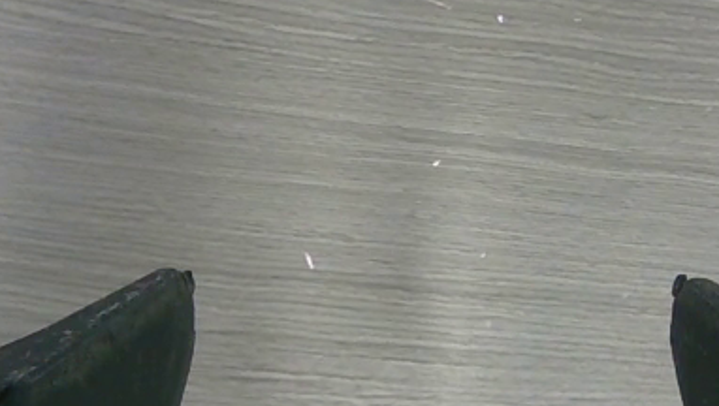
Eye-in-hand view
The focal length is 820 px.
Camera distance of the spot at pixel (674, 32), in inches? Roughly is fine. 14 inches
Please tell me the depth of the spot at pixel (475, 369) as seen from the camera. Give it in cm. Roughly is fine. 35 centimeters
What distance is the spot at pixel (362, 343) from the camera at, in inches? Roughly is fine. 14 inches
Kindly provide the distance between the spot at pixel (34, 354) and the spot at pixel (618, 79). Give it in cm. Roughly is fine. 31 centimeters
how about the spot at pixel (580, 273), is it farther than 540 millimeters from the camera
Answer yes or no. no
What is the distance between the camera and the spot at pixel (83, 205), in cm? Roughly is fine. 35 centimeters
